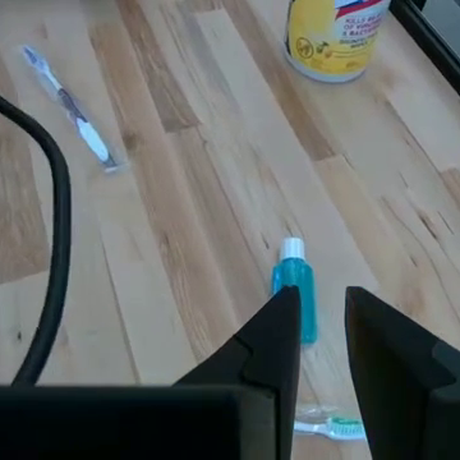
How far should the hand move laterally to line up with the toothbrush located at <88, 134> in mm?
Answer:
left 209 mm
fingertips to the white cap located at <293, 251> under 530 mm?
Answer:
yep
wrist cam: the toothbrush located at <88, 134> above or below the jaws' center line, how far
(in mm)
Answer:
up 1 mm
